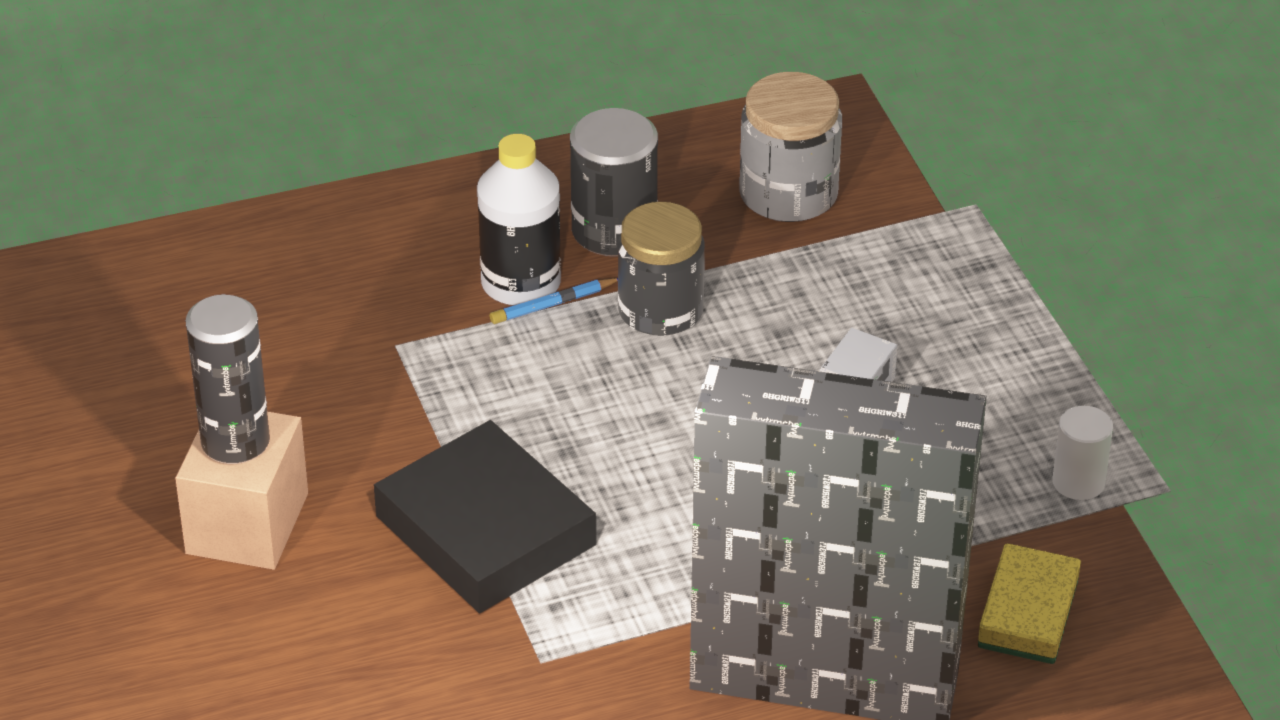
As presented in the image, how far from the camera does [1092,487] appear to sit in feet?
8.533

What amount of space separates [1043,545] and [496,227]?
526 millimetres

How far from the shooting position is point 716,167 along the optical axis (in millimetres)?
2911

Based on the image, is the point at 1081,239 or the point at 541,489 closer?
the point at 541,489

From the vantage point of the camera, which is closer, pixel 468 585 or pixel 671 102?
pixel 468 585

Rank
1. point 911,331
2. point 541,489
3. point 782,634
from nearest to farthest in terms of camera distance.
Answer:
1. point 782,634
2. point 541,489
3. point 911,331

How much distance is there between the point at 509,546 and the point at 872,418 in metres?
0.380

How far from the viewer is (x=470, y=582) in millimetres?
2506

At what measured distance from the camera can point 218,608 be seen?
2525mm

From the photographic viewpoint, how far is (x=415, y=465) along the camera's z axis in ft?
8.477

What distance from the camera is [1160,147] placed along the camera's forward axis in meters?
4.268

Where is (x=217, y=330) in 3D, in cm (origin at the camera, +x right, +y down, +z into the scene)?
(-31.2, -2.2, 243.1)

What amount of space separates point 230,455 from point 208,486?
29mm

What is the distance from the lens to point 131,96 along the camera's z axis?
4.341 meters

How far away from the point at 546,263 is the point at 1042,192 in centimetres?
156.6

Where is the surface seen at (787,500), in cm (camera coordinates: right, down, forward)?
(10.3, 9.9, 230.8)

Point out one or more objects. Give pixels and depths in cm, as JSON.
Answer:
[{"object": "jar", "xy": [661, 269], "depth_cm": 269.4}, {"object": "pencil", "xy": [550, 300], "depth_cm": 276.8}]

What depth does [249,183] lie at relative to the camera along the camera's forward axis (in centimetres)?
421.1
